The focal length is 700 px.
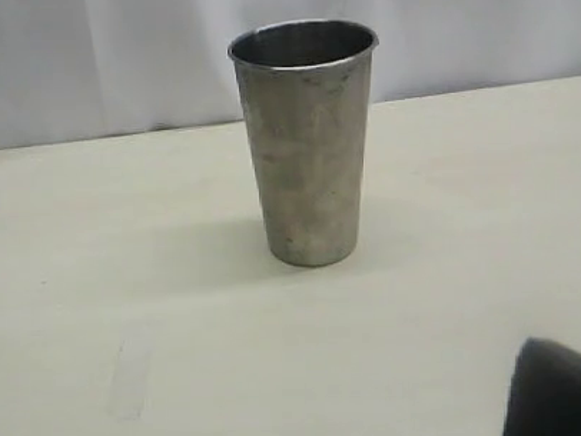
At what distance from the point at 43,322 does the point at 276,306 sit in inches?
5.87

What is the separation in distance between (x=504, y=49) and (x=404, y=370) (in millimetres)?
426

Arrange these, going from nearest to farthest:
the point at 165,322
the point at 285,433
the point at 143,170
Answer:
the point at 285,433 → the point at 165,322 → the point at 143,170

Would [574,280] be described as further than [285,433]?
Yes

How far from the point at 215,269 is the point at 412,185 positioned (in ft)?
0.58

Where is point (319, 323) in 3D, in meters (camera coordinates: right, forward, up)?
(0.017, 0.421, -0.063)

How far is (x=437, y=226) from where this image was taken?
0.50 m

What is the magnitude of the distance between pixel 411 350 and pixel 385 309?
39mm

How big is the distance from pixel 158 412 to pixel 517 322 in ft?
0.68

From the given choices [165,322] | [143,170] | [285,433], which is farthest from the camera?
[143,170]

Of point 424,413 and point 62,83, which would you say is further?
point 62,83

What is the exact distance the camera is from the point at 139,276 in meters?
0.47

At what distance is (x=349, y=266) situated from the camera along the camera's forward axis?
469 mm

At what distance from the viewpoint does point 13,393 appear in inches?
15.13

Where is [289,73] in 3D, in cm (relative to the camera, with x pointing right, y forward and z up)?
(-0.1, 39.7, 8.1)

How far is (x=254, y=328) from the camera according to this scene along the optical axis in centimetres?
42.1

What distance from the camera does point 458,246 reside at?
1.573ft

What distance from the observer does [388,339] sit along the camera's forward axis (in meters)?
0.41

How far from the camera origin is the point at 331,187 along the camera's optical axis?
0.44 m

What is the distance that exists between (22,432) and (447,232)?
300mm

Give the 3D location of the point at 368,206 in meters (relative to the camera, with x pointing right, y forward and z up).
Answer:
(0.058, 0.534, 0.009)

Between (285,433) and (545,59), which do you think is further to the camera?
(545,59)

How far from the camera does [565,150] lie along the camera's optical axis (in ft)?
1.92
